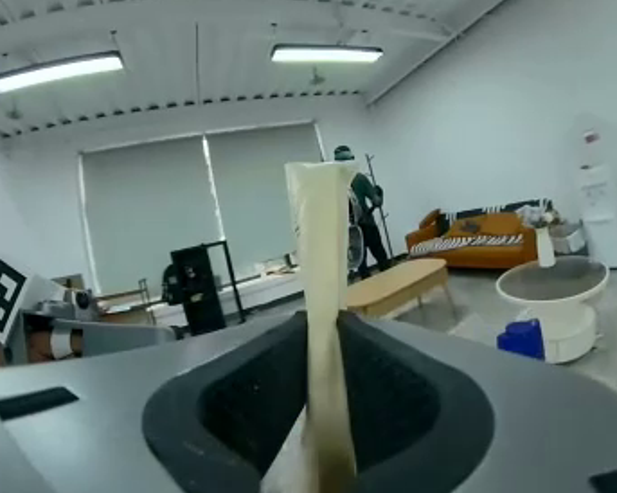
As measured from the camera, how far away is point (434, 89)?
303.8 centimetres

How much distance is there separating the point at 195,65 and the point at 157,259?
2.56m

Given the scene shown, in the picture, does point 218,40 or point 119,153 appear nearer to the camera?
point 218,40

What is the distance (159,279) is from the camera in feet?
11.70

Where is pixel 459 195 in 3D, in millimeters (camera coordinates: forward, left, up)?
(3318, -2048, 623)

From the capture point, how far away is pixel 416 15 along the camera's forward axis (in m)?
2.13

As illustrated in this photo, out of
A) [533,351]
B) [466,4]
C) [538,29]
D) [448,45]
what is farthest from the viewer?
[448,45]

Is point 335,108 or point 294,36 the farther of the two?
point 335,108

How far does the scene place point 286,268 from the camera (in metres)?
4.09

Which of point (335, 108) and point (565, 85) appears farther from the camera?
point (335, 108)

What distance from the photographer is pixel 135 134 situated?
10.432 ft

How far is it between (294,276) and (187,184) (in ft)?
6.57

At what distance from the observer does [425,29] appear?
7.337ft

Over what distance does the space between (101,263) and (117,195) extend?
3.099 feet

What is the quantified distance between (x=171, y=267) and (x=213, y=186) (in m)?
1.26

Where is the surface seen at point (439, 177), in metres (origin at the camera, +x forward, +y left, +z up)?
(3.524, -1.883, 0.929)

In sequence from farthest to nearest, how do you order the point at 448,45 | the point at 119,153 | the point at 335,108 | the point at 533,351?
1. the point at 335,108
2. the point at 119,153
3. the point at 448,45
4. the point at 533,351

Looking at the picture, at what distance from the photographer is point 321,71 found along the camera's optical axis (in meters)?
3.17

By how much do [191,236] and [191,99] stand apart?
1907mm

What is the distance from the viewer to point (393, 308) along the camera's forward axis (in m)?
1.93

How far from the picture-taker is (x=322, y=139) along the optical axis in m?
4.21

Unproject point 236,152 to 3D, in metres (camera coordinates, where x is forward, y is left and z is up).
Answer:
(3.830, 1.102, 1.382)

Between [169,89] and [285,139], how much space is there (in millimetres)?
1903
